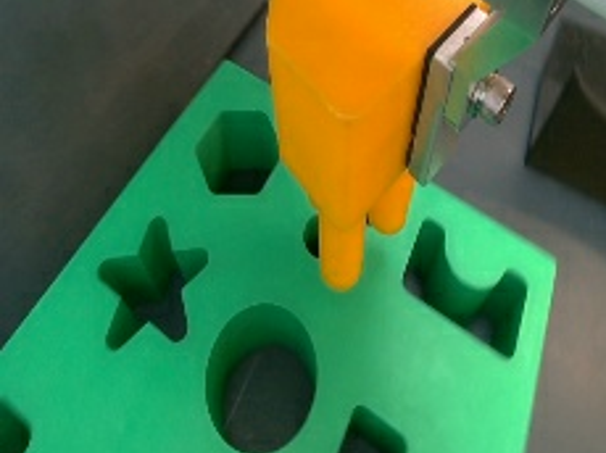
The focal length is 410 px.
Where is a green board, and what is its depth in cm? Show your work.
Pixel: (433, 356)
Endpoints: (56, 283), (551, 283)
Apparent size = 551 - 56 = 495 px
Real size ≈ 26.1 cm
Distance = focal length * real size / apparent size = 410 * 26.1 / 495 = 21.6 cm
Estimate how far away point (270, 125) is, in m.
0.27
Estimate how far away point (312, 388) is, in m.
0.24
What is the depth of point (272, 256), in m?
0.22
